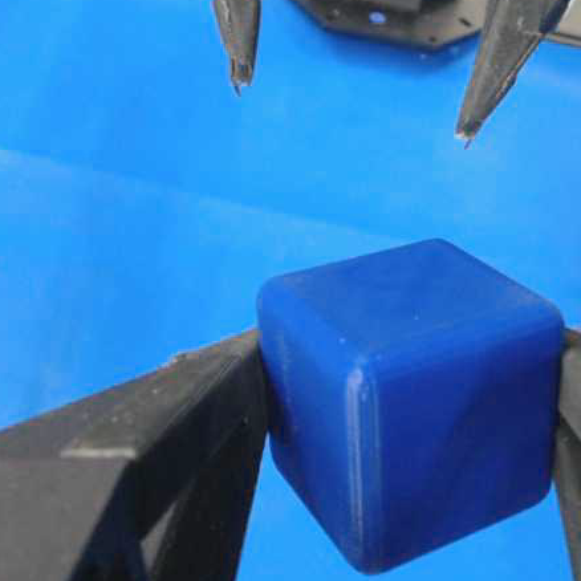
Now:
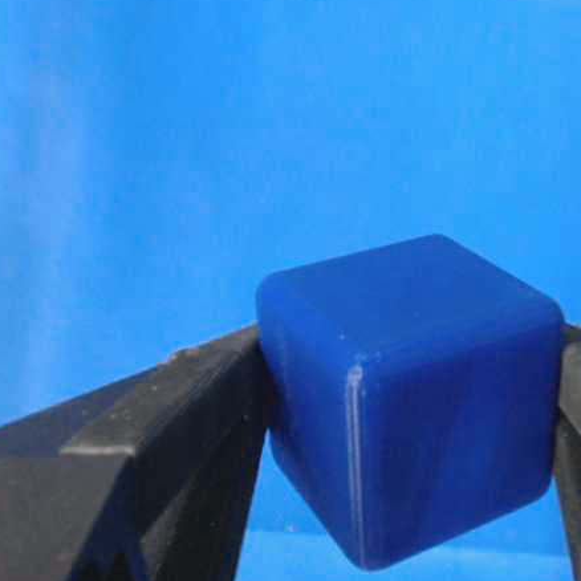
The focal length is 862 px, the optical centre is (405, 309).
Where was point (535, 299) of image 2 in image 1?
moved
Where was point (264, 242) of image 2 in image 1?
hidden
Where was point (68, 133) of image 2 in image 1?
[37, 395]
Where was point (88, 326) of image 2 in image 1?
hidden
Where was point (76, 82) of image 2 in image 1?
[47, 363]
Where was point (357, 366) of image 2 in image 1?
moved
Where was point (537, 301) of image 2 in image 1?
moved
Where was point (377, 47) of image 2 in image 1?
hidden
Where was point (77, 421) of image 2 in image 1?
on the gripper
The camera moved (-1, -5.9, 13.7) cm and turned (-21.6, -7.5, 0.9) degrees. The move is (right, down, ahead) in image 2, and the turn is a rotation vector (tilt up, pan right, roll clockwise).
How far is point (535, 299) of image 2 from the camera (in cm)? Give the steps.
Match in image 1: it moved, so can't triangulate
Estimated depth: about 13.8 cm
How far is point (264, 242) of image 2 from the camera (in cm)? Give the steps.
Match in image 1: hidden, so can't triangulate
Estimated depth: about 29.7 cm
